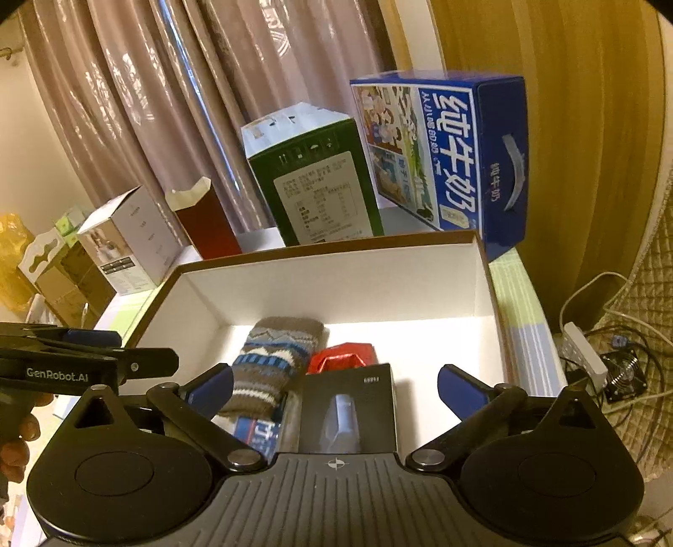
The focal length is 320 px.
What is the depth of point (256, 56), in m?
0.99
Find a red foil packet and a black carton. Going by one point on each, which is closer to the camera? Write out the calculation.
Red foil packet: at (342, 355), depth ≈ 30.2 cm
Black carton: at (348, 412), depth ≈ 24.2 cm
Comparison: 24.2 < 30.2
Closer to the camera: black carton
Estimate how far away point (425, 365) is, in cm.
30.2
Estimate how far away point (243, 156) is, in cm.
126.9
